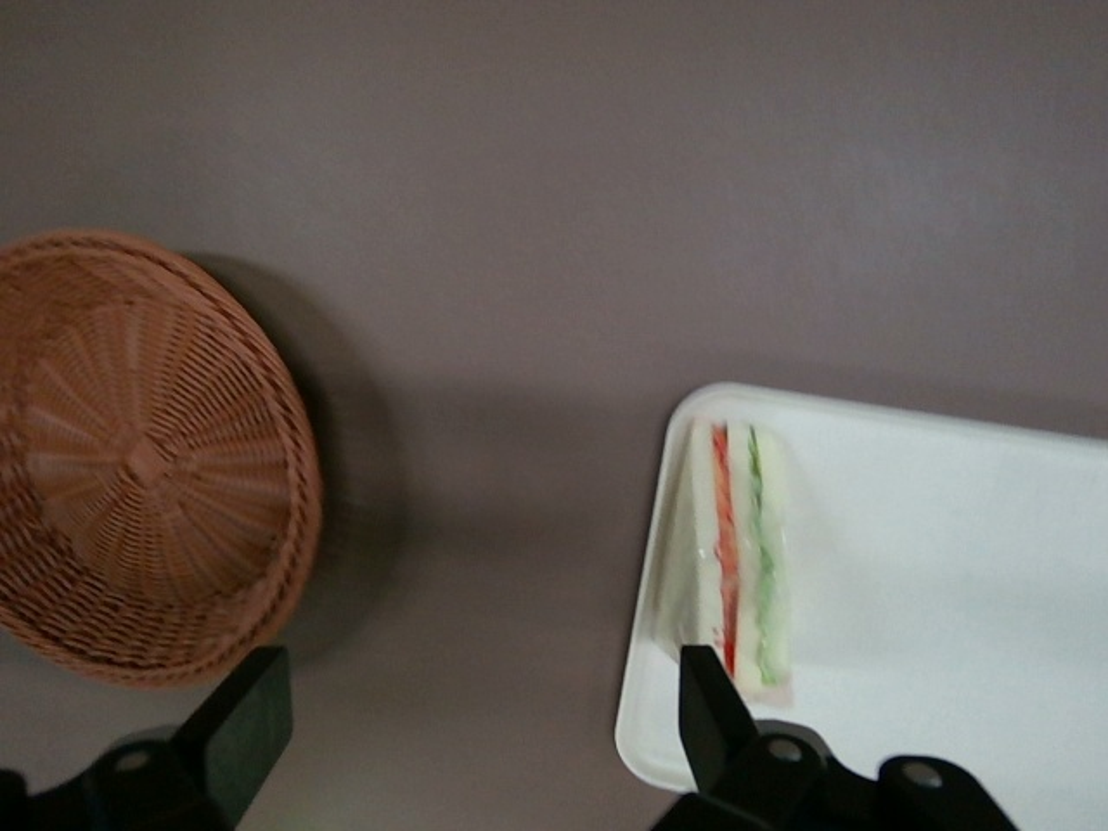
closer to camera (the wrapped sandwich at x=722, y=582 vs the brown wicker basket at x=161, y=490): The wrapped sandwich
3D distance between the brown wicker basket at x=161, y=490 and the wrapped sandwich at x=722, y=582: 37 centimeters
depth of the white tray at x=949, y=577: 38 centimeters
